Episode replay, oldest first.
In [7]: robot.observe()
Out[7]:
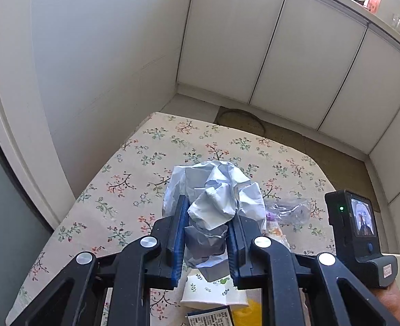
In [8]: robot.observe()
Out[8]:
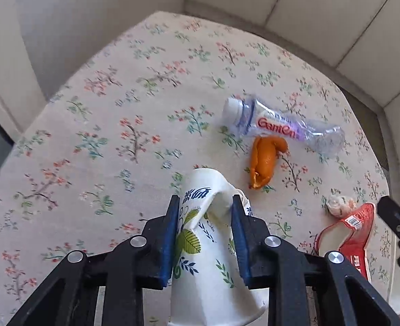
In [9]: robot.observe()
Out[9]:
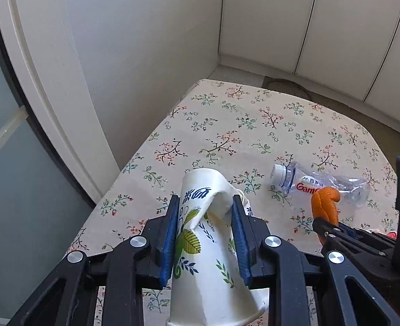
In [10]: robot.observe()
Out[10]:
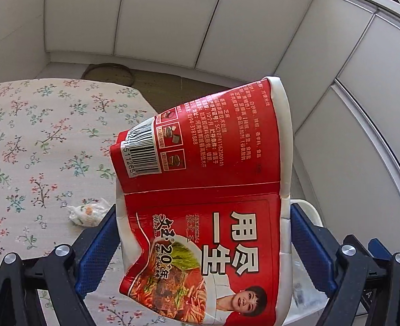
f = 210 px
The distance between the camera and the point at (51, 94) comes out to 35.2 cm.
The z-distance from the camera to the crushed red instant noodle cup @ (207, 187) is 10.1 cm.
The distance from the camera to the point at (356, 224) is 46.9 cm.
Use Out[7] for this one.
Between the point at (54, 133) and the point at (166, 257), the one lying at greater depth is the point at (54, 133).
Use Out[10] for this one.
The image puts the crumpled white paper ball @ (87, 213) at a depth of 24.0 cm.
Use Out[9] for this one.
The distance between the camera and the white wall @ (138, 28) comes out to 40.6 cm.
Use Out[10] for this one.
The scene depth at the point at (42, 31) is 65.1 cm.
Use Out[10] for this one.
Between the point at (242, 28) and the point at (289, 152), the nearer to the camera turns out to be the point at (289, 152).
